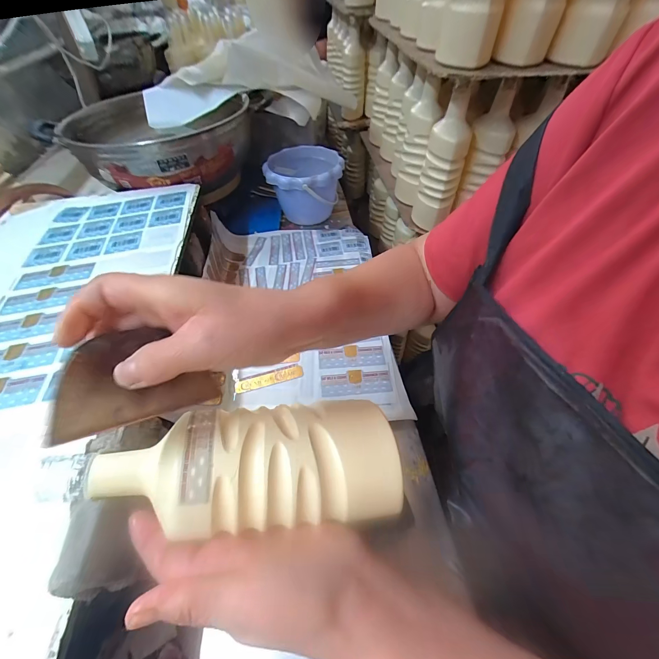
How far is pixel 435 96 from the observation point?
1.878ft

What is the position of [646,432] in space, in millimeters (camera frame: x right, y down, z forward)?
(163, 53, 156)

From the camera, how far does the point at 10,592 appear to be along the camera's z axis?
20.2 centimetres

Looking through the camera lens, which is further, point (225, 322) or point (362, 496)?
point (362, 496)

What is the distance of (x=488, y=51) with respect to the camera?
1.406 feet

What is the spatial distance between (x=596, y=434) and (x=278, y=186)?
593mm

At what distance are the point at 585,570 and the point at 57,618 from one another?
1.071 feet

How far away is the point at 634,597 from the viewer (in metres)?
0.16

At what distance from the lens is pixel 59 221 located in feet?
1.56

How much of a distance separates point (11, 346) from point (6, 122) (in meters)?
0.98

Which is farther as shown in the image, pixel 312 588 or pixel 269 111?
pixel 269 111

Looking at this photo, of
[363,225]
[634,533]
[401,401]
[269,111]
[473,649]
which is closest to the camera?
[634,533]

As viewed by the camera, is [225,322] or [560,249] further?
[560,249]

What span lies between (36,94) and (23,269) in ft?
3.41

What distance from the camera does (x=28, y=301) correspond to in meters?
0.37

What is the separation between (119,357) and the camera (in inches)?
7.18

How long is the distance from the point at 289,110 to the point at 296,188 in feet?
0.76

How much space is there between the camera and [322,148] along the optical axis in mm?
659

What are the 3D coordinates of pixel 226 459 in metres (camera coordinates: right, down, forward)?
(-0.071, 0.090, 0.210)

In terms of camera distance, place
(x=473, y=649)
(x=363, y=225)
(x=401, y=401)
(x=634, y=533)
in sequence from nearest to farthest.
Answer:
(x=634, y=533) < (x=473, y=649) < (x=401, y=401) < (x=363, y=225)

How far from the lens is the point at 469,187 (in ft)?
1.94

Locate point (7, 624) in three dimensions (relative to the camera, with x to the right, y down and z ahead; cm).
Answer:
(-20.4, 18.7, 19.2)

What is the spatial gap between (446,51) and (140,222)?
57.3 centimetres
